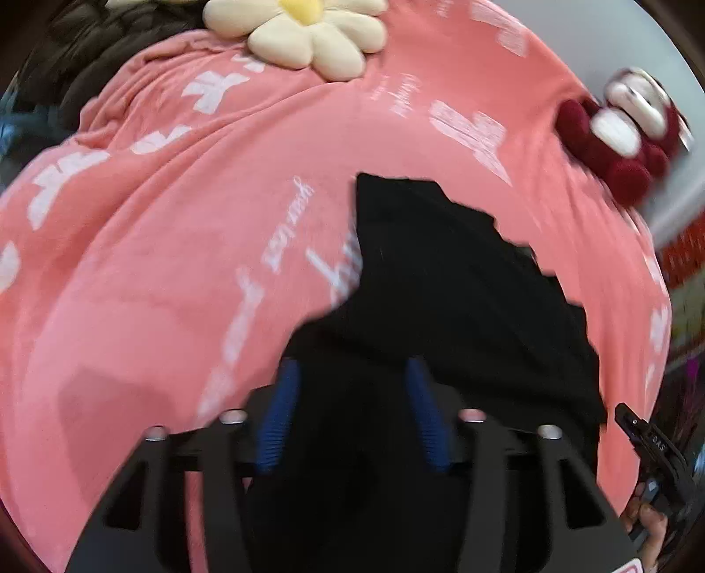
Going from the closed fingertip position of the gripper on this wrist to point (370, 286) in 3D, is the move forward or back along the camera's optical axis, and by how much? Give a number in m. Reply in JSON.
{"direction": "forward", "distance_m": 0.056}

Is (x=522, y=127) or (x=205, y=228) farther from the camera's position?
(x=522, y=127)

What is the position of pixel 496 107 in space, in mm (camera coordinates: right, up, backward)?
(403, 532, -554)

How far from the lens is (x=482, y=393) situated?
6.74 inches

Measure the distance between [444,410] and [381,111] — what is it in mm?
548

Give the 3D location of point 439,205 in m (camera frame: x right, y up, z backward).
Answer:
(0.082, 0.088, -0.244)

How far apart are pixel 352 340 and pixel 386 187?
0.162 meters

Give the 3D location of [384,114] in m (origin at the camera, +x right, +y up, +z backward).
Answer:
(0.062, 0.358, -0.450)

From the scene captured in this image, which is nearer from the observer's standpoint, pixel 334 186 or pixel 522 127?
pixel 334 186

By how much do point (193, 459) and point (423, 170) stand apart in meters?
0.384

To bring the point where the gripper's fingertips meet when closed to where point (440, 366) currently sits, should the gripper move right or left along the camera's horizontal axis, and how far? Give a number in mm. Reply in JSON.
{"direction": "right", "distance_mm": 57}

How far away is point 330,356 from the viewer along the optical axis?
0.491 feet

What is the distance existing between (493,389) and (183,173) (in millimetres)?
336

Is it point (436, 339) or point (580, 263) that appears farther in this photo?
point (580, 263)

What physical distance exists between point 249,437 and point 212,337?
0.097 meters

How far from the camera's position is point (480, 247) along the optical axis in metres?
0.232

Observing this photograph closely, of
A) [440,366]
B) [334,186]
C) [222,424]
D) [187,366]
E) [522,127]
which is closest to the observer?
[222,424]

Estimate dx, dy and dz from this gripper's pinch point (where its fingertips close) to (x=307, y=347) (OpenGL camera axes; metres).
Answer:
(-0.026, 0.006, -0.021)

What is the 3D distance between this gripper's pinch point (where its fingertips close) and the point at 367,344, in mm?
30

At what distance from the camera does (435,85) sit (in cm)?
54.5

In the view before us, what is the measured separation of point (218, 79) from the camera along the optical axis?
321mm

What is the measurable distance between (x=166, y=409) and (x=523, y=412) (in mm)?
248

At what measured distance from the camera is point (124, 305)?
0.140 metres

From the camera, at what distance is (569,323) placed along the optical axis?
23.3cm

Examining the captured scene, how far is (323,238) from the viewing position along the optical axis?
0.209 meters

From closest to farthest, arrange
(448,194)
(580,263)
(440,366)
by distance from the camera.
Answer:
(440,366), (448,194), (580,263)

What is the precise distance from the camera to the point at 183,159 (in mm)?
228
